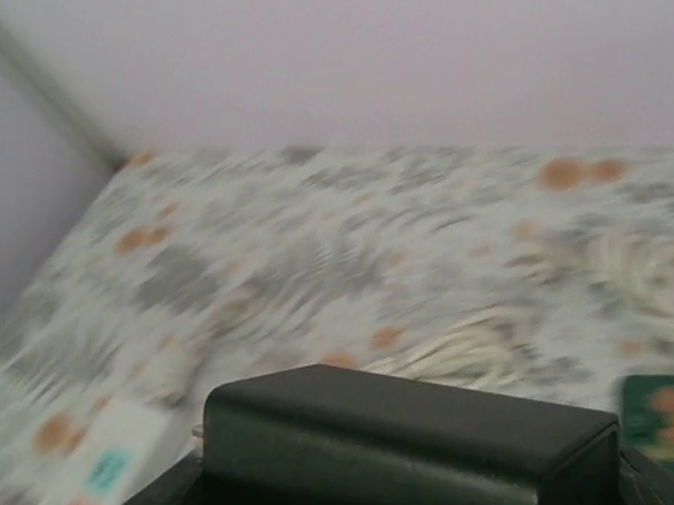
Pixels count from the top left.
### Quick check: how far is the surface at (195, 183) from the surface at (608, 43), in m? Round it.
0.51 m

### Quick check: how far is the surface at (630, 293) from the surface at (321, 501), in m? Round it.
0.40 m

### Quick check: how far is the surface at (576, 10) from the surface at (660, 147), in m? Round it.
0.15 m

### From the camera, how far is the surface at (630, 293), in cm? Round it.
41 cm

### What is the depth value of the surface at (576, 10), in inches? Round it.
17 in

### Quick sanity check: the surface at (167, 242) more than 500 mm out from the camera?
yes

